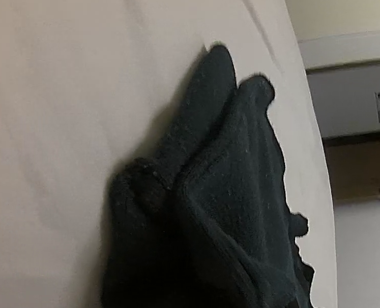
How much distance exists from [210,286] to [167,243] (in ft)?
0.07

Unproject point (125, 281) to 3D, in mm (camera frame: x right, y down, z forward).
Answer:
(-23, 42, 99)

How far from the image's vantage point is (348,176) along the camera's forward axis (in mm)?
2748

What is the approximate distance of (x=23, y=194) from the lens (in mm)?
74

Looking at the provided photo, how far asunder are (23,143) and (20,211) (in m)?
0.02

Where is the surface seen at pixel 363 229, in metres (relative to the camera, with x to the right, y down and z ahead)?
(1.383, 0.574, 2.203)

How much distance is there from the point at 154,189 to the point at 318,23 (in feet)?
7.32

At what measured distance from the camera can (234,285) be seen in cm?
9.1

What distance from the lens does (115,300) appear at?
95 mm

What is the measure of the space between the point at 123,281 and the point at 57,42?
0.266 ft

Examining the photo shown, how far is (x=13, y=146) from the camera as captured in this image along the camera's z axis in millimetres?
72

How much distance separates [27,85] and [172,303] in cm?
8.0

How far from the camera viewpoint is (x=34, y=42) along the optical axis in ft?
0.27

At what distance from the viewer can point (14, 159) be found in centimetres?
7.2

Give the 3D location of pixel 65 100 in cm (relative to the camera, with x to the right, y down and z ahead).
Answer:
(-3.9, -1.8, 9.2)

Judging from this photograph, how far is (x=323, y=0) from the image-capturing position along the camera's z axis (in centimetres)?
184.8

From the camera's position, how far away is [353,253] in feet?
6.69
